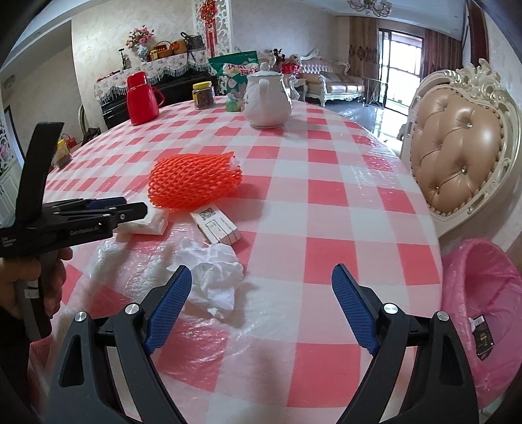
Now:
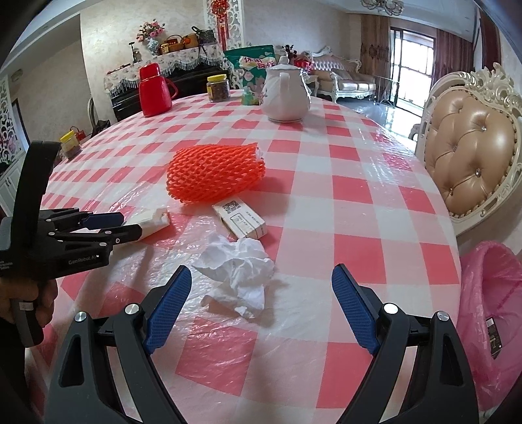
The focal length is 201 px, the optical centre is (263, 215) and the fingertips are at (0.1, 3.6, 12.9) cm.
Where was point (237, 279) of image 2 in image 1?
[207, 282]
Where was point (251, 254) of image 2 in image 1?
[221, 258]
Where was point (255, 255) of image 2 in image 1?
[225, 259]
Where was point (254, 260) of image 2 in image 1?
[223, 264]
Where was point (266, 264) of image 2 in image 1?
[235, 267]
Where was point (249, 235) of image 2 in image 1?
[221, 241]
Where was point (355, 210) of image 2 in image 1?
[330, 213]
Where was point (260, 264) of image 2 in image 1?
[229, 267]
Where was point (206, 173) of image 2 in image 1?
[183, 182]
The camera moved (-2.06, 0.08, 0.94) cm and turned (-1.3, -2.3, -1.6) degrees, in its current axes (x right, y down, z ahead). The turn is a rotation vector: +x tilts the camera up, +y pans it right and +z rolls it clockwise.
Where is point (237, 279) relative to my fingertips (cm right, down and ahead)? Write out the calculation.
Same point in image 1: (207, 282)
Lens distortion: too large to triangulate
Depth by eye ≈ 14.3 cm
Right of the camera ≈ -1.9 cm
Down from the camera ≈ 4.7 cm
From the fingertips = (right, down, depth) - fingertips = (-1.9, 4.7, 14.3) - (0.1, 3.6, 12.9) = (-2.0, 1.1, 1.4) cm
Between the fingers? maybe
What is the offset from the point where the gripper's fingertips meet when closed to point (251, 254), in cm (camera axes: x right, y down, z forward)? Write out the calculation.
Same point in image 1: (221, 258)
Lens distortion: small
Without the rotation = (221, 258) rotated by (1.3, 2.3, 1.6) degrees = (228, 252)
Disparity in x = 228 - 251 = -23 px
Pixels from centre = 228 - 263 = -35 px
Depth = (focal length · move right - pixels from centre · move ahead) / disparity = (201 · (-2.06) - (-35) · 0.94) / (-23) = (-414.06 - (-32.9)) / (-23) = -381.16 / (-23) = 16.6 cm
Right of the camera = (x - centre x) · depth / focal length = (251 - 263) · 16.6 / 201 = -1.0 cm
Down from the camera = (y - centre y) · depth / focal length = (254 - 215) · 16.6 / 201 = 3.2 cm
From the fingertips = (right, down, depth) - fingertips = (-1.0, 3.2, 16.6) - (0.1, 3.6, 12.9) = (-1.1, -0.4, 3.7) cm
Between the fingers? no
